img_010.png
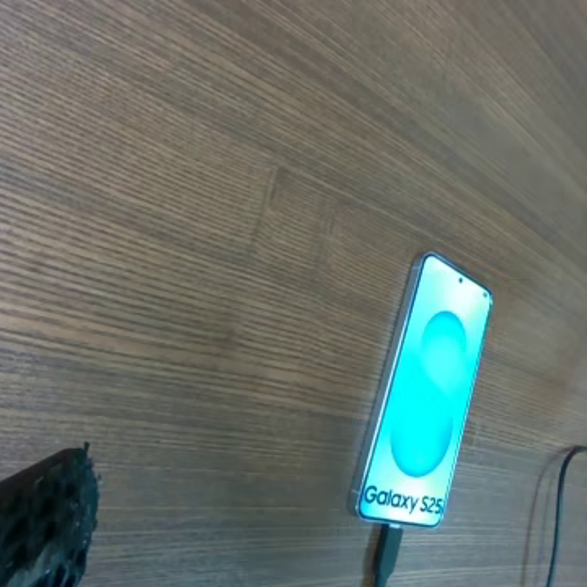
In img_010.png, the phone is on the right.
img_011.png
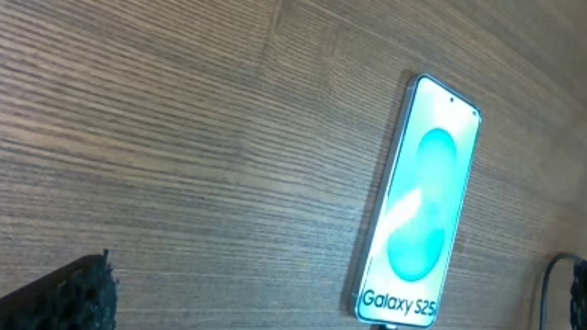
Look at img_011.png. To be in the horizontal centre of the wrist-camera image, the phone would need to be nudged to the left.
